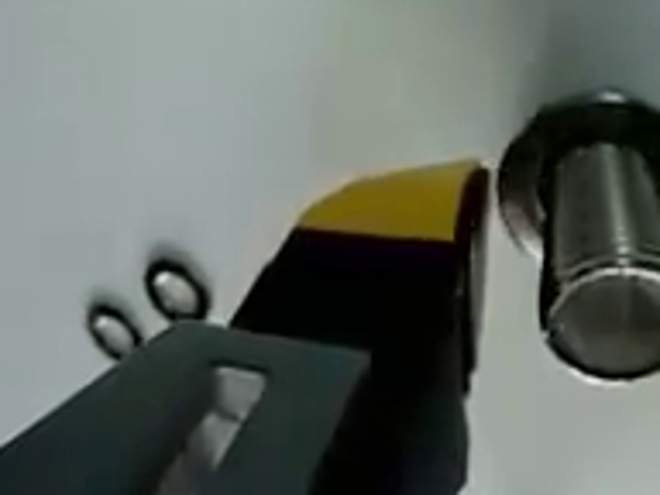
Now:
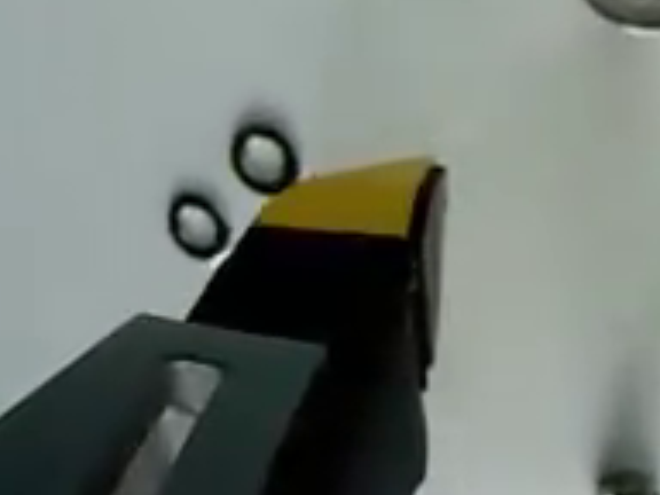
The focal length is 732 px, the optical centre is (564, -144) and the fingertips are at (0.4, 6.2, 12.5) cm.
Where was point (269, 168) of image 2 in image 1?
[180, 299]
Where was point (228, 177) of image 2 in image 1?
[141, 298]
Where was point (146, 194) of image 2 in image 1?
[69, 294]
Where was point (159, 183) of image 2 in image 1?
[79, 288]
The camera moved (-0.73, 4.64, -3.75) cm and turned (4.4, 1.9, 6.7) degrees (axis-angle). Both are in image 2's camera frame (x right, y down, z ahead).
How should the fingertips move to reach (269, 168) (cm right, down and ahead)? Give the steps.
Match in image 1: (180, 299)
Lens distortion: too large to triangulate
Depth by eye: about 15.6 cm
Right of the camera: about -7.2 cm
Down from the camera: about 7.6 cm
From the fingertips = (right, down, depth) - fingertips = (-7.2, 7.6, 15.6) - (0.4, 6.2, 12.5) = (-7.6, 1.4, 3.1) cm
Between the fingers? no
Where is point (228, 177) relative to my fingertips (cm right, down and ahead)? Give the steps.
Match in image 1: (141, 298)
Lens distortion: too large to triangulate
Depth by eye: about 15.5 cm
Right of the camera: about -8.3 cm
Down from the camera: about 7.9 cm
From the fingertips = (right, down, depth) - fingertips = (-8.3, 7.9, 15.5) - (0.4, 6.2, 12.5) = (-8.7, 1.7, 3.0) cm
Between the fingers? no
